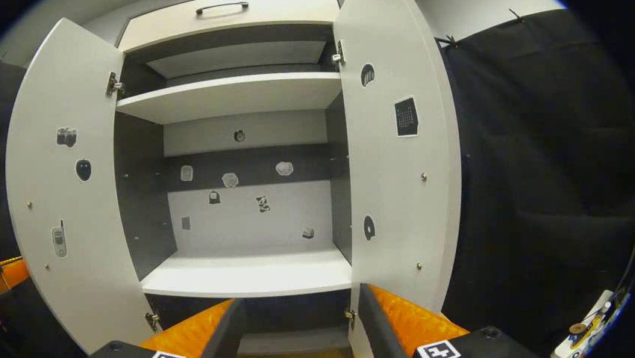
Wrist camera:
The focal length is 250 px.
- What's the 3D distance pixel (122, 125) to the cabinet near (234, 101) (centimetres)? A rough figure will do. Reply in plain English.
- The distance separating pixel (122, 125) and the cabinet near (234, 101) is roughly 27 centimeters.
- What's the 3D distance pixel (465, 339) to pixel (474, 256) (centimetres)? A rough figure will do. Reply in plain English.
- The distance separating pixel (465, 339) and pixel (474, 256) is roughly 114 centimeters.
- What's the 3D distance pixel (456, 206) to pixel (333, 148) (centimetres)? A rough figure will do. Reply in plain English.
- The distance separating pixel (456, 206) and pixel (333, 148) is roughly 48 centimeters.
